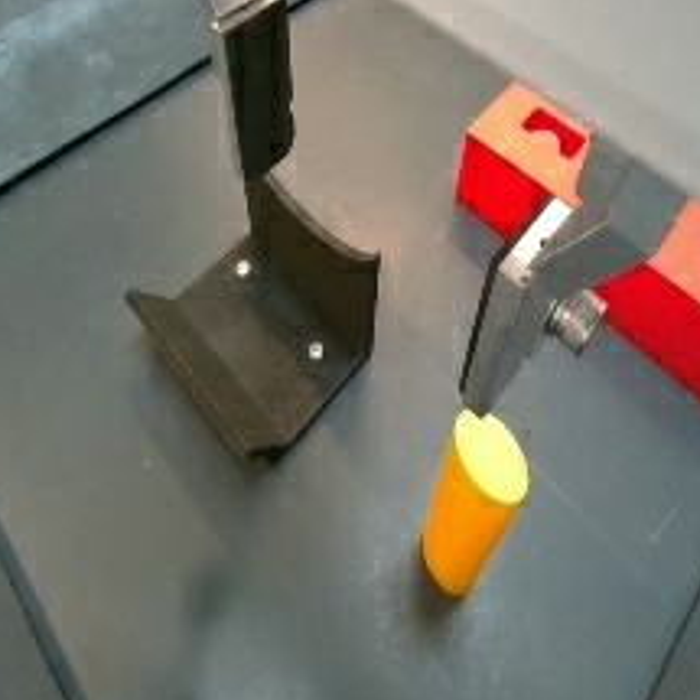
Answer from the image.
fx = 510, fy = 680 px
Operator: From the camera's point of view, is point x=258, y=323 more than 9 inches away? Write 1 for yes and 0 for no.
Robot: 1
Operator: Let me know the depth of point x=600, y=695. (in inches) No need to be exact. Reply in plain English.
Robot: About 10 inches from the camera.
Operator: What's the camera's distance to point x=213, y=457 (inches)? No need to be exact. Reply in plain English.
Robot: The camera is 12 inches from point x=213, y=457.
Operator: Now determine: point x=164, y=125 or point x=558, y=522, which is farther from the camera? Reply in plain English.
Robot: Farther: point x=164, y=125
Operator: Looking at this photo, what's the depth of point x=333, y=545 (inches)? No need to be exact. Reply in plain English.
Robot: Depth: 11 inches.
